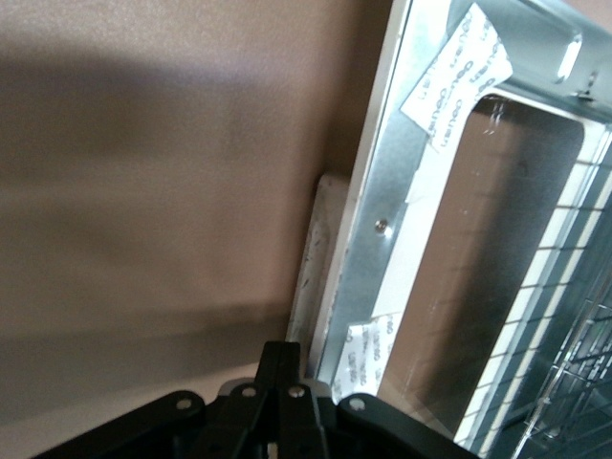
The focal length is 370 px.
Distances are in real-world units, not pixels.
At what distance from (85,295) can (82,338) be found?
0.72 inches

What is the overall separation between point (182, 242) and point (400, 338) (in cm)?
15.3

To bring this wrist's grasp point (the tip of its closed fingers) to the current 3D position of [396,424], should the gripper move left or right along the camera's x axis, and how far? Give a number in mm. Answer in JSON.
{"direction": "right", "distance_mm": 32}

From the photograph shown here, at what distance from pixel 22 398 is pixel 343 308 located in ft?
0.389

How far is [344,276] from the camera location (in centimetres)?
12.4

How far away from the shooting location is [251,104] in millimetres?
131

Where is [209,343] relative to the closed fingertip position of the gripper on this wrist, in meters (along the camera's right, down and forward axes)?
(-0.034, -0.003, 0.007)

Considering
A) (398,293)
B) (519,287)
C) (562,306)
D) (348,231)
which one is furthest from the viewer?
(562,306)

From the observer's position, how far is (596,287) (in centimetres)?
23.0

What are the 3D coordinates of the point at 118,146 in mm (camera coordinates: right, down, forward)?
(-60, -26, 115)

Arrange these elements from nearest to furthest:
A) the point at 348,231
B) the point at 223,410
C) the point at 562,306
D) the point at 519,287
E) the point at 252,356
the point at 223,410 → the point at 348,231 → the point at 252,356 → the point at 519,287 → the point at 562,306

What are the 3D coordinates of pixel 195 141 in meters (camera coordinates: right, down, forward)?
(-0.039, -0.031, 0.126)

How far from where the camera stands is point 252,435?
0.099 meters

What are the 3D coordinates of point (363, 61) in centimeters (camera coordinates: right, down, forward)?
(2.1, -6.7, 14.6)

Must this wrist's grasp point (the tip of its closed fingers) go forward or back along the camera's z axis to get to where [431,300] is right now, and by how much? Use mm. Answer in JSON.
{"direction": "forward", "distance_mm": 78}

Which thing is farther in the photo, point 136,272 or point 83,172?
point 136,272

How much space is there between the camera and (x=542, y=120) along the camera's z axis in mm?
207

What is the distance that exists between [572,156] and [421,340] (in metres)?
0.139

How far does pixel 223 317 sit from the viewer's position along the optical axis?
160 millimetres

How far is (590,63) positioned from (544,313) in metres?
0.146

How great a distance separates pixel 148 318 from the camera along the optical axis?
0.468 feet

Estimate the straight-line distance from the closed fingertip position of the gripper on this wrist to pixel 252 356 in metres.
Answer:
0.029

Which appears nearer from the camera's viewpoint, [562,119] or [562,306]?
[562,119]

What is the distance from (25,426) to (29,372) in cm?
2.5

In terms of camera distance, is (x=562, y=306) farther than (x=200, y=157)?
Yes

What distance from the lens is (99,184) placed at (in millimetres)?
117

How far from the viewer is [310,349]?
14.4 cm
